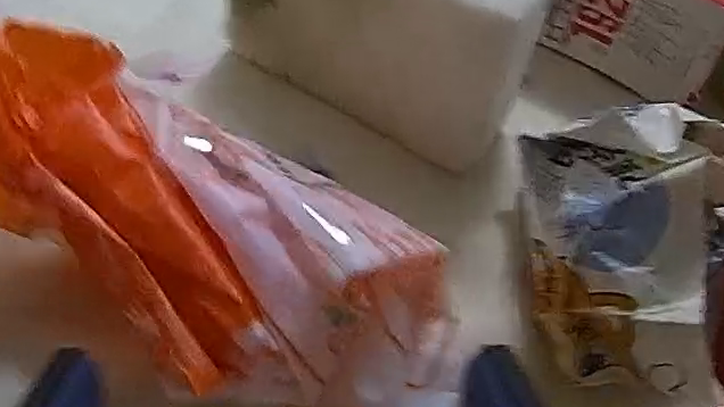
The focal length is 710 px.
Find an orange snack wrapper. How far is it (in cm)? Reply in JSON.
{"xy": [268, 287], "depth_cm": 10.6}
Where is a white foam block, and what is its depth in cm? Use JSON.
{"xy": [381, 15], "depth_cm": 15.8}
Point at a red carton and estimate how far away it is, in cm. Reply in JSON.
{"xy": [648, 9], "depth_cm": 18.6}
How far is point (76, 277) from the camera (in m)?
0.143
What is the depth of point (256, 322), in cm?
10.4
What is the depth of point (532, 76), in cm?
20.6
